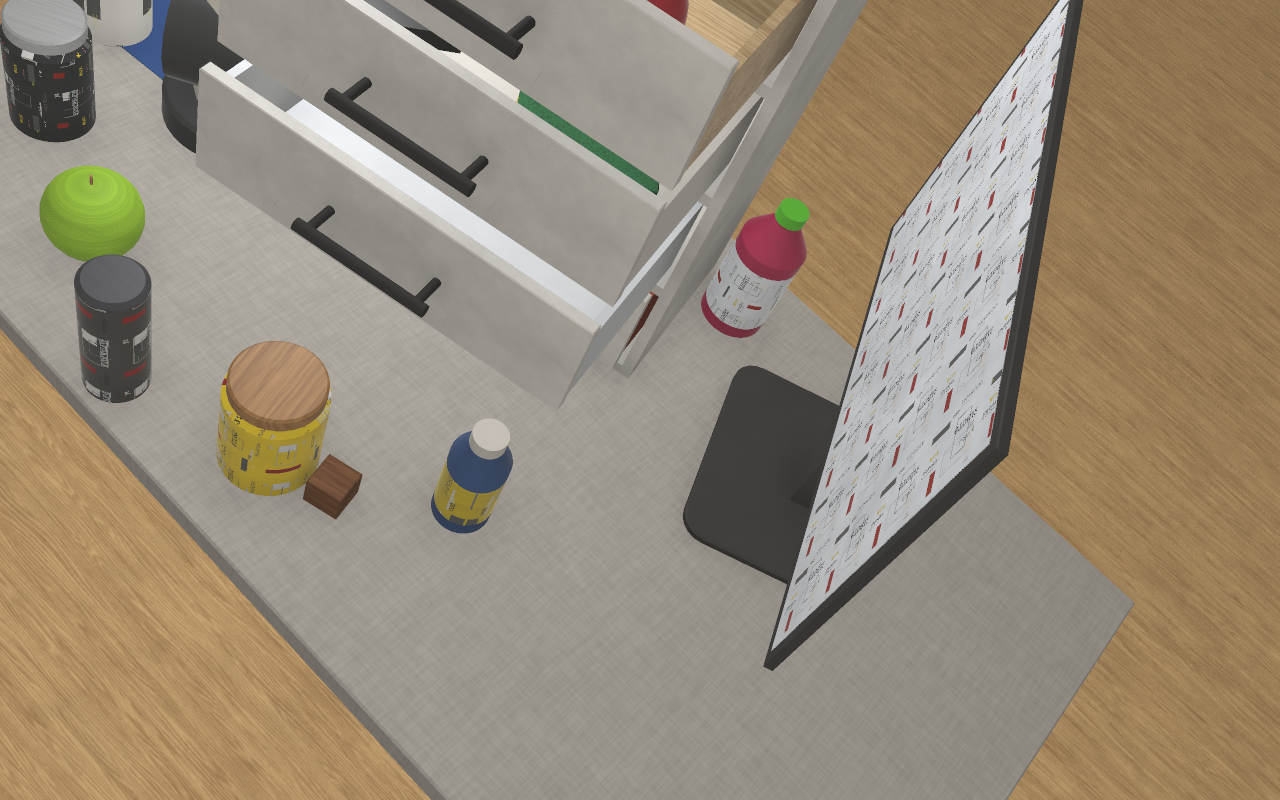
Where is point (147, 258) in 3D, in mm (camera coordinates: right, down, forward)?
(-438, -126, 1080)

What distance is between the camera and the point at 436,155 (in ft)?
2.846

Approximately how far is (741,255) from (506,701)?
482 mm

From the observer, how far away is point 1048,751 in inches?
82.34

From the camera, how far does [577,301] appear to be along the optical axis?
1032mm

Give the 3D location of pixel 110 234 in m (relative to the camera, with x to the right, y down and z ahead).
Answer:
(-0.444, -0.139, 1.017)

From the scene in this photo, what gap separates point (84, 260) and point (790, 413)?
2.167ft

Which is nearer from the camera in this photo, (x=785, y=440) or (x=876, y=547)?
(x=876, y=547)

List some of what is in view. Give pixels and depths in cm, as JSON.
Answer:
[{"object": "jar", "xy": [48, 68], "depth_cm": 103.9}, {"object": "can", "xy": [114, 327], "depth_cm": 90.9}]

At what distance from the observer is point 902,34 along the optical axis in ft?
10.367

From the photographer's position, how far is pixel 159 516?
5.963ft

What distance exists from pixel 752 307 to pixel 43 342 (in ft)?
2.108

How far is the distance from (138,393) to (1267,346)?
2.726 m

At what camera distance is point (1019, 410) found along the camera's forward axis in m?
2.530

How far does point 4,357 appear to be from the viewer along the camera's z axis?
187.8cm

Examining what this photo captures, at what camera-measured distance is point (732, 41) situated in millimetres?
899

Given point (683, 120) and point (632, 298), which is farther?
point (632, 298)

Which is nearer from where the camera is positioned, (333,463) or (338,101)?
(338,101)
